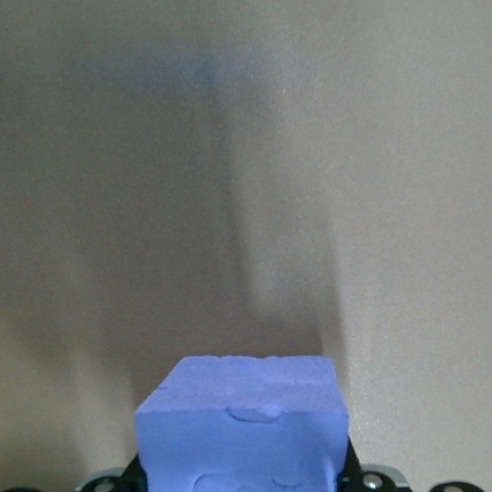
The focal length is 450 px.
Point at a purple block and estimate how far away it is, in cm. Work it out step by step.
Pixel: (243, 438)
Edge pixels: (140, 453), (345, 453)
Apparent size = 345 - 140 = 205 px
Physical size ≈ 5.3 cm
Distance = focal length · physical size / apparent size = 450 · 5.3 / 205 = 11.6 cm
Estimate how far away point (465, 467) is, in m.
0.188
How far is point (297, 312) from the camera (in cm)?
18.0
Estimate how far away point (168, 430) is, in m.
0.113
